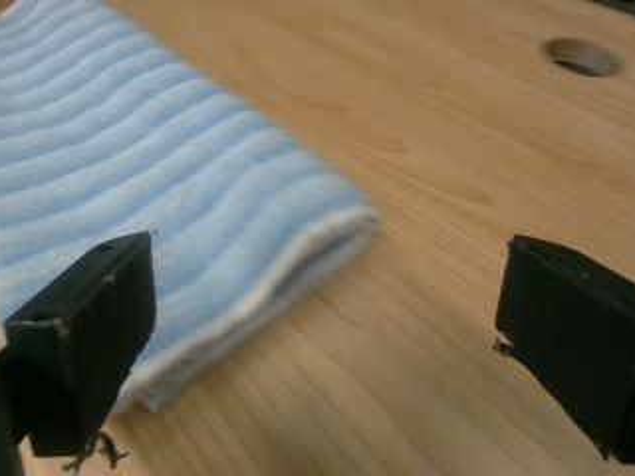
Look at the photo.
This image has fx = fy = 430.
* **point <332, 336> z-depth (cm):** 16.1
* **camera-to-point <326, 207> distance (cm):** 15.7
* **lens-to-point <256, 314> distance (cm):** 15.0
* **3D distance between point <256, 314> and point <459, 413> (cm):** 7.6
* **depth of point <562, 187> (cm):** 22.3
